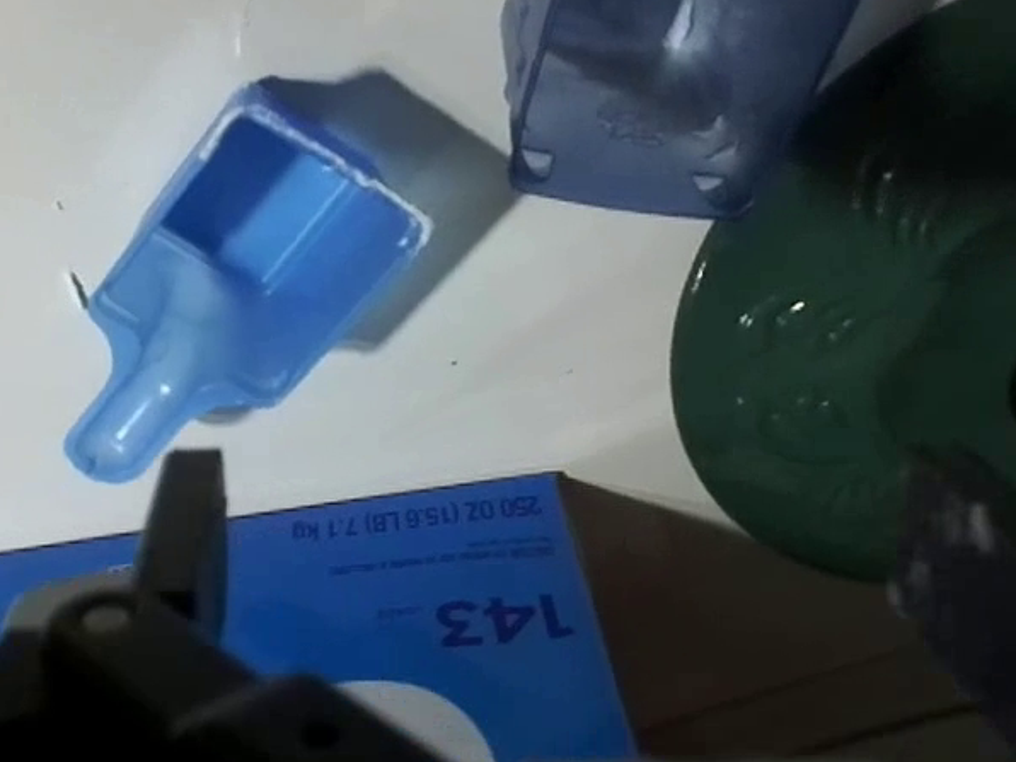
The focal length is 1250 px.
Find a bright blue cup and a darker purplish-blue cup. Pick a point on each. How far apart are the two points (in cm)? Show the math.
Bright blue cup: pixel (273, 230), depth ≈ 36.9 cm
Darker purplish-blue cup: pixel (682, 19), depth ≈ 26.7 cm
Difference in the image plane ≈ 9.9 cm
Depth difference = 36.9 - 26.7 = 10.2 cm
Total distance = sqrt(difference in the image plane^2 + depth difference^2) = sqrt(9.9^2 + 10.2^2) = 14.2 cm
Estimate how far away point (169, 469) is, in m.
0.149
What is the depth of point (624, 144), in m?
0.285
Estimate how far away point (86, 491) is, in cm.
42.8
